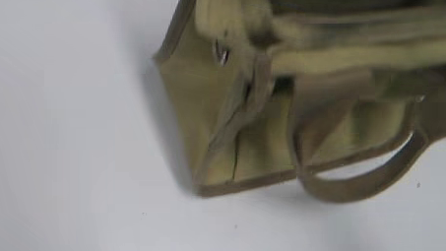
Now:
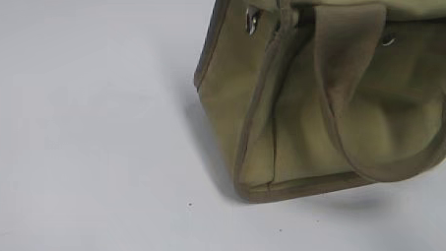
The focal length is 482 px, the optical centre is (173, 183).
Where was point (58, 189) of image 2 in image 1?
[11, 190]
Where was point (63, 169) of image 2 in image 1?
[14, 164]
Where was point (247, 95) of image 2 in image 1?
[211, 98]
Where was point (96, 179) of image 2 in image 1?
[51, 175]
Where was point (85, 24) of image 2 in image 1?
out of view
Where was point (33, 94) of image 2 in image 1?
out of view
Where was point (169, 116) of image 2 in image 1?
[129, 85]
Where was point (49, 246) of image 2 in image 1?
out of view
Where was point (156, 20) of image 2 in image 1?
out of view
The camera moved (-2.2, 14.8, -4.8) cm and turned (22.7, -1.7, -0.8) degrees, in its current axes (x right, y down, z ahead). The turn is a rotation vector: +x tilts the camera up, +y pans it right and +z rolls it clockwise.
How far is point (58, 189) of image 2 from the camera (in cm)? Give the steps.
In image 1: (11, 190)
Lens distortion: small
Corrected for the turn = (11, 190) rotated by (-22.7, 1.7, 0.8) degrees = (12, 389)
Shift in y = 389 - 189 = 200 px
Pixels from centre = 389 - 183 = 206 px
Depth = (focal length * move down - pixels from centre * move ahead) / shift = (482 * 14.8 - 206 * (-4.8)) / 200 = (7133.6 - (-988.8)) / 200 = 8122.4 / 200 = 40.6 cm
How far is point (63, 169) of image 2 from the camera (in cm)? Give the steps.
In image 1: (14, 164)
Lens distortion: small
Corrected for the turn = (14, 164) rotated by (-22.7, 1.7, 0.8) degrees = (19, 360)
Shift in y = 360 - 169 = 191 px
Pixels from centre = 360 - 183 = 177 px
Depth = (focal length * move down - pixels from centre * move ahead) / shift = (482 * 14.8 - 177 * (-4.8)) / 191 = (7133.6 - (-849.6)) / 191 = 7983.2 / 191 = 41.8 cm
